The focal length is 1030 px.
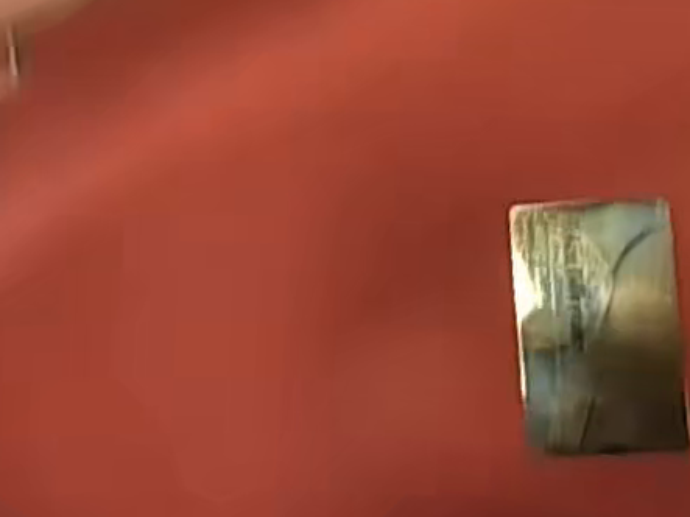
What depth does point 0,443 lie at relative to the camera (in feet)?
1.209

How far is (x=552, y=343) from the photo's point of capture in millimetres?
347

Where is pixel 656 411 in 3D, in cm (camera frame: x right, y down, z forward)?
(10.3, 5.1, 34.1)

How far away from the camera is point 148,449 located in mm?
362

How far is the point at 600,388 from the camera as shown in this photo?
13.55 inches

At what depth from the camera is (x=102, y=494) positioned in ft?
1.180

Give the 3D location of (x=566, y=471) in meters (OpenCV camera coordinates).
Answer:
(0.075, 0.072, 0.349)

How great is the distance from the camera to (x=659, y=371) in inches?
13.44

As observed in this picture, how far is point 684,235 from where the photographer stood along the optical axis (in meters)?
0.348

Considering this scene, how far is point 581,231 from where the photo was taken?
350 mm

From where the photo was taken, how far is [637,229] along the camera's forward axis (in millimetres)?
347
